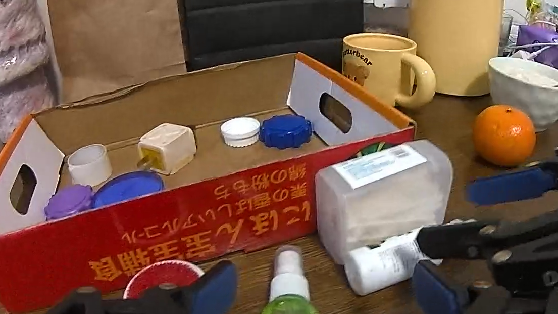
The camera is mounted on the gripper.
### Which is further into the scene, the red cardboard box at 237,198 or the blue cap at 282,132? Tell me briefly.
the blue cap

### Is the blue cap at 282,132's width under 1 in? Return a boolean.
false

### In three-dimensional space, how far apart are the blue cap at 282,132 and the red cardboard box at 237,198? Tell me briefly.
Estimated: 6.3 in.

